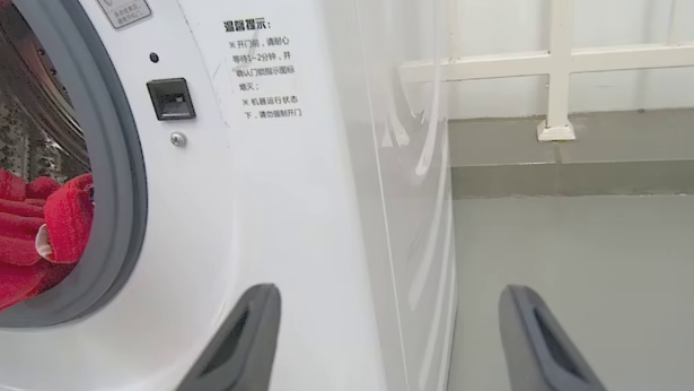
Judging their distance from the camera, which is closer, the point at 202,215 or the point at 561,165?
the point at 202,215

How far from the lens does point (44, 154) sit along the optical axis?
0.678 metres

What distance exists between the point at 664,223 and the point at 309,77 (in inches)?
32.66

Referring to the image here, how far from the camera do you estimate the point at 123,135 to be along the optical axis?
1.033ft

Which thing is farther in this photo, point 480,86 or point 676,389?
point 480,86

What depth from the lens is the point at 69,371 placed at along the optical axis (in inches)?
17.11

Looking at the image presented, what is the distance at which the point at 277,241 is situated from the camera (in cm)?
29.9

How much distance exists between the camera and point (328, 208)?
28.2 cm

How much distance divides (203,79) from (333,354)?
17.3 cm

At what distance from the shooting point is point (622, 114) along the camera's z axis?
1.111 meters

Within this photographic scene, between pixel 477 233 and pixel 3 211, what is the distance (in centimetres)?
71.9

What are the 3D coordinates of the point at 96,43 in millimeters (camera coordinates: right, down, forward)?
(-129, -78, 290)

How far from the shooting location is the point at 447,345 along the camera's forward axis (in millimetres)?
620

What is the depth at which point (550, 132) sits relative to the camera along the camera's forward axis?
3.373ft

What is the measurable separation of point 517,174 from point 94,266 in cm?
78.9

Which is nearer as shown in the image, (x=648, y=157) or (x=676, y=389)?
(x=676, y=389)

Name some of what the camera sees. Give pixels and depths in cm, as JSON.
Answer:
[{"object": "white railing", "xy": [665, 48], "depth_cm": 93.9}]

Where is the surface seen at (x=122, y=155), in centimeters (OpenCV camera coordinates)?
(-12.8, -2.3, 31.9)
